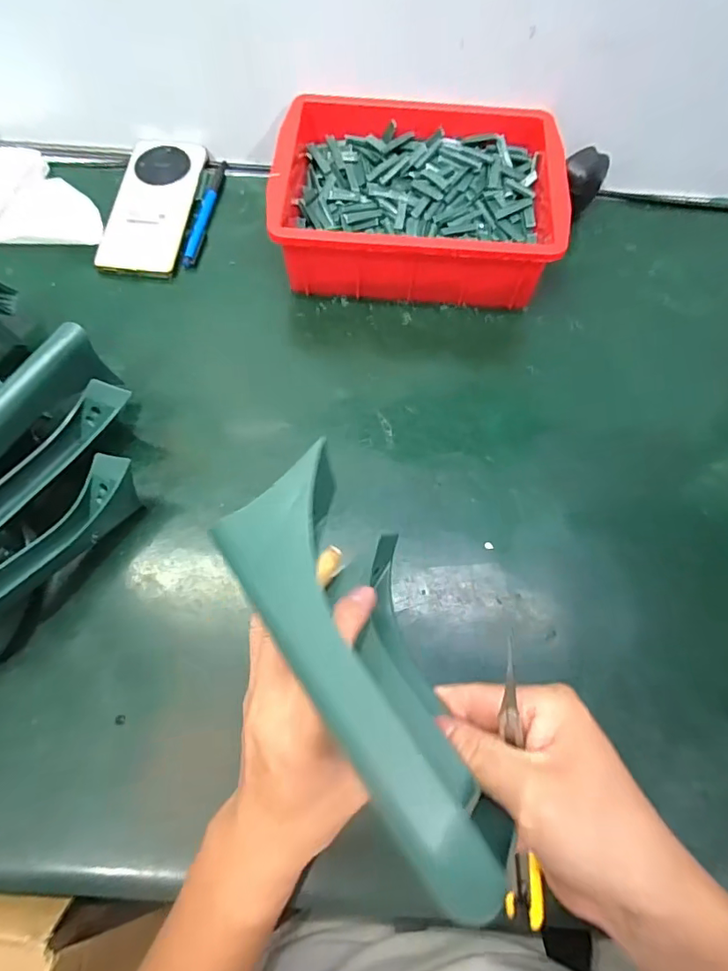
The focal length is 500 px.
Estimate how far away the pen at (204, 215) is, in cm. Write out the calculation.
Opposite edges: (220, 163), (186, 269)
Physical size across the view ≈ 11.2 cm
Size in the image = √((220 − 186)² + (269 − 163)²) = 111 px
Distance from the camera = focal length × physical size / size in the image = 500 × 11.2 / 111 = 50.5 cm
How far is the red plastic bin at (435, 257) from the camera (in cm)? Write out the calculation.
Opposite edges: (265, 192), (571, 213)
Physical size across the view ≈ 28.7 cm
Size in the image = √((571 − 265)² + (213 − 192)²) = 307 px
Distance from the camera = focal length × physical size / size in the image = 500 × 28.7 / 307 = 46.7 cm
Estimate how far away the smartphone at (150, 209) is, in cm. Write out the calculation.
Opposite edges: (171, 141), (132, 273)
Physical size across the view ≈ 13.7 cm
Size in the image = √((171 − 132)² + (273 − 141)²) = 138 px
Distance from the camera = focal length × physical size / size in the image = 500 × 13.7 / 138 = 49.6 cm
